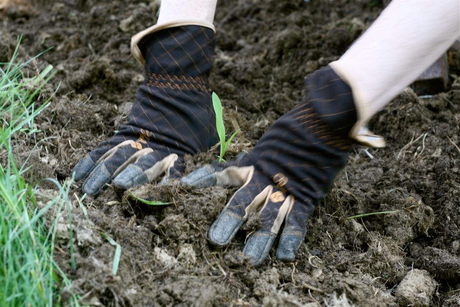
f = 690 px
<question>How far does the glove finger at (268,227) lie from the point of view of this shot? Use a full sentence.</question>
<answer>The distance between the lens and the glove finger at (268,227) is 775 millimetres.</answer>
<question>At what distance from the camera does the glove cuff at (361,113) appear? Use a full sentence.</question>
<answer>The estimated depth of the glove cuff at (361,113) from the camera is 737 millimetres.</answer>
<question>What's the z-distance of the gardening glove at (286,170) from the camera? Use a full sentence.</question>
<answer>The gardening glove at (286,170) lies at roughly 789 millimetres from the camera.</answer>
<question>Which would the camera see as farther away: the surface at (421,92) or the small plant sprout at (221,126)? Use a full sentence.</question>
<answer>Of the two, the surface at (421,92) and the small plant sprout at (221,126), the farther is the surface at (421,92).</answer>
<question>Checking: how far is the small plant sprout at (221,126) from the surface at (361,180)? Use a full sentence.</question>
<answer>In the real scene, the small plant sprout at (221,126) and the surface at (361,180) are separated by 228 millimetres, point to point.</answer>
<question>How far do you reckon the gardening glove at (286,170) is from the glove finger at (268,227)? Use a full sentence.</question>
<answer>The Euclidean distance from the gardening glove at (286,170) to the glove finger at (268,227) measures 68 millimetres.</answer>
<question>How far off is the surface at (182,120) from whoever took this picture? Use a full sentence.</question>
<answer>In camera coordinates, the surface at (182,120) has a depth of 859 millimetres.</answer>
